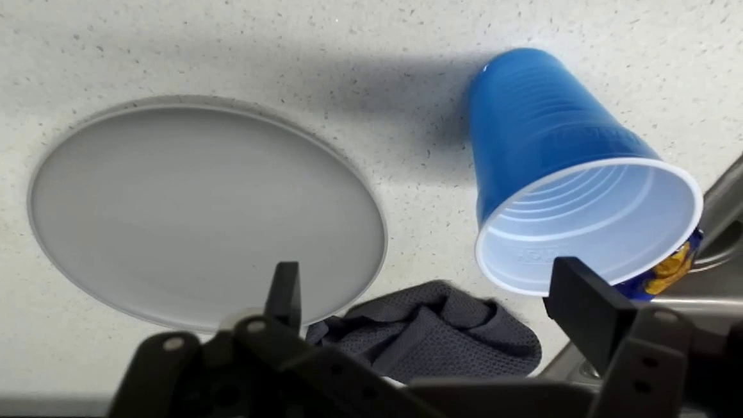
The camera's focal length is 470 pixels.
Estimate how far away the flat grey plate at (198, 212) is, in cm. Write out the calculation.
Real size: about 26.4 cm
Edge pixels: (27, 214), (383, 214)
Apparent size = 383 - 27 = 356 px
Distance from the camera = focal length * real size / apparent size = 470 * 26.4 / 356 = 34.9 cm
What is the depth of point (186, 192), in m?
0.34
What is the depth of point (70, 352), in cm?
52.1
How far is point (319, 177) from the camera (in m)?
0.33
